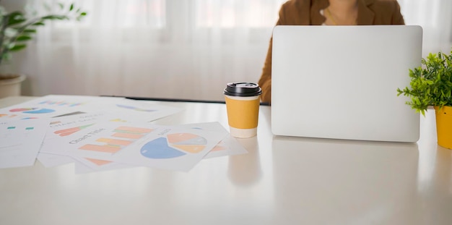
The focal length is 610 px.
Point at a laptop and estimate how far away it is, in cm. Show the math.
Pixel: (345, 82)
Edge pixels: (271, 83), (409, 82)
Apparent size = √((409 - 271)² + (83 - 82)²) = 138 px
Real size ≈ 28.8 cm
Distance = focal length × real size / apparent size = 610 × 28.8 / 138 = 127.3 cm
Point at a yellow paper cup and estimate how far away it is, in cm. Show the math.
Pixel: (242, 108)
Edge pixels: (242, 82), (243, 137)
Apparent size = √((243 - 242)² + (137 - 82)²) = 55 px
Real size ≈ 11.7 cm
Distance = focal length × real size / apparent size = 610 × 11.7 / 55 = 129.8 cm
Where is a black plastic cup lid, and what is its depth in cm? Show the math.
Pixel: (242, 89)
Edge pixels: (224, 89), (261, 90)
Apparent size = √((261 - 224)² + (90 - 89)²) = 37 px
Real size ≈ 7.8 cm
Distance = focal length × real size / apparent size = 610 × 7.8 / 37 = 128.6 cm
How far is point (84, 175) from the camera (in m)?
1.084
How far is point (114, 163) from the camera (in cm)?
113.2
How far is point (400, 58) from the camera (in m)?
1.252
